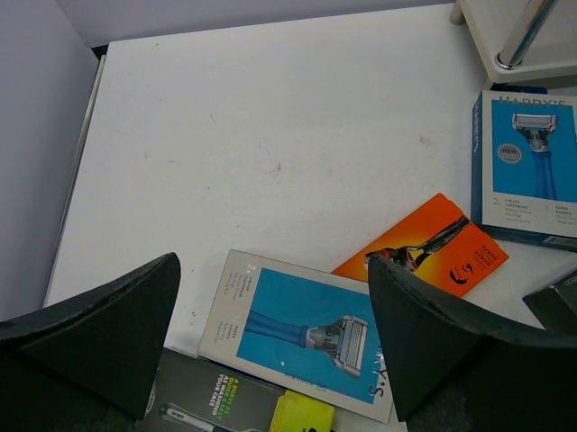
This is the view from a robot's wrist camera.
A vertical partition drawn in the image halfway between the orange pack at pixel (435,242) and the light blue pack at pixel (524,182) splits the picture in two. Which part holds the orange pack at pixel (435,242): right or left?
Left
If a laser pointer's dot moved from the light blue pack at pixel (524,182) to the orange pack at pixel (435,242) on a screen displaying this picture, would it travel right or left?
Left
